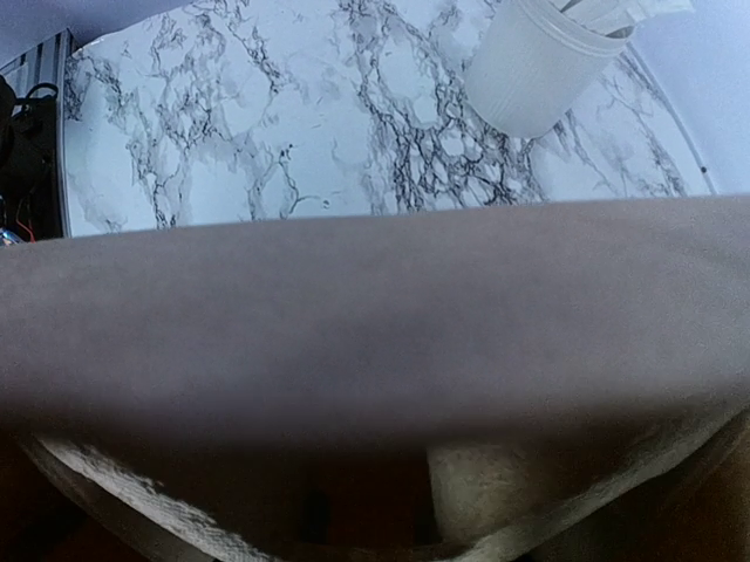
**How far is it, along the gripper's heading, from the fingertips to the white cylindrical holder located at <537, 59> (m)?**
0.246

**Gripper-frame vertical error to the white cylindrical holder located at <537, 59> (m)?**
0.125 up

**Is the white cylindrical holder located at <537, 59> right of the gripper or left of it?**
right

